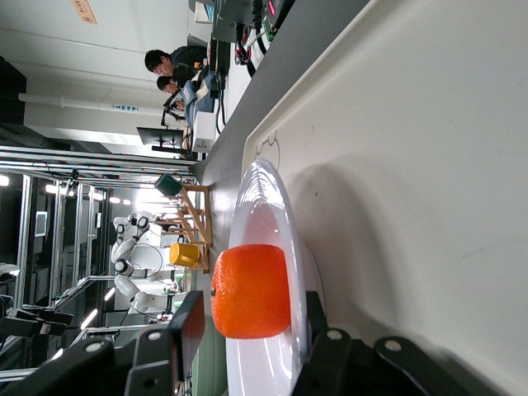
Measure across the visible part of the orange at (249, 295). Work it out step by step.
Real size: about 6.4 cm
Edges: (247, 244), (252, 338)
Size in pixels = sqrt((252 - 247)^2 + (338 - 244)^2) = 94 px
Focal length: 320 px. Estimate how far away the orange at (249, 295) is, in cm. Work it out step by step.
Depth = focal length * real size / size in pixels = 320 * 6.4 / 94 = 21.8 cm
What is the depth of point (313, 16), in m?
0.246
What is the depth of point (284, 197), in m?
0.156
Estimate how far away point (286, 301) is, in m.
0.210
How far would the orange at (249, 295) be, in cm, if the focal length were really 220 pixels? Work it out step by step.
Depth = focal length * real size / size in pixels = 220 * 6.4 / 94 = 15.0 cm
